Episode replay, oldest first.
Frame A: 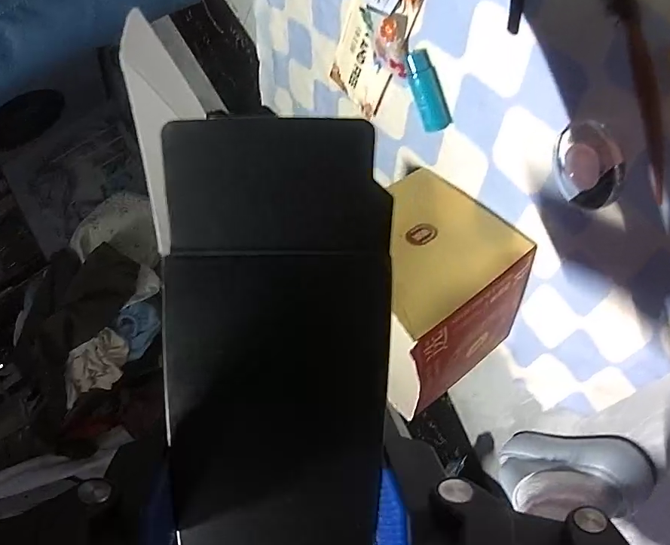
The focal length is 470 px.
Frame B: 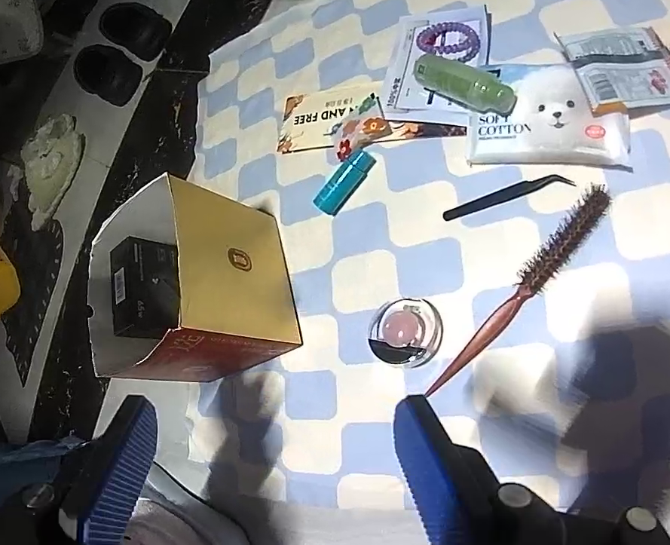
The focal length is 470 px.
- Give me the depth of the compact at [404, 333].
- 36.6 centimeters.
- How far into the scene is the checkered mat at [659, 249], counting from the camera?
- 28.1 centimeters.
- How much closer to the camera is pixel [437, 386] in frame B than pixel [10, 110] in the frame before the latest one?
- 107.7 centimeters.
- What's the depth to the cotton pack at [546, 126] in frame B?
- 32.7 centimeters.
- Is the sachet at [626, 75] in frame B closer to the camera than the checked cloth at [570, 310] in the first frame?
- Yes.
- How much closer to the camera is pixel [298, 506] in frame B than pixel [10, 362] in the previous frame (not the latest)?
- 124.4 centimeters.
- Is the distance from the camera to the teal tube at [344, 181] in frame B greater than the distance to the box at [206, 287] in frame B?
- Yes.
